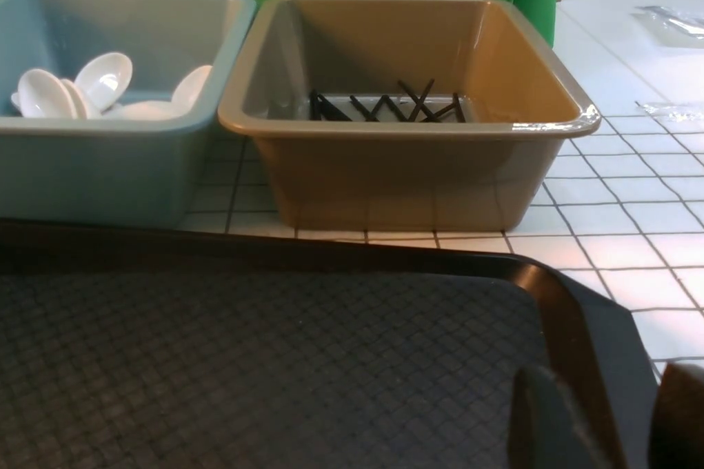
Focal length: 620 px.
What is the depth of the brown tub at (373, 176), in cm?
37.4
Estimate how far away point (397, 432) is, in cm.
28.9
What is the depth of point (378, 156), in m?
0.374
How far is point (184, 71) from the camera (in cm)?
61.0
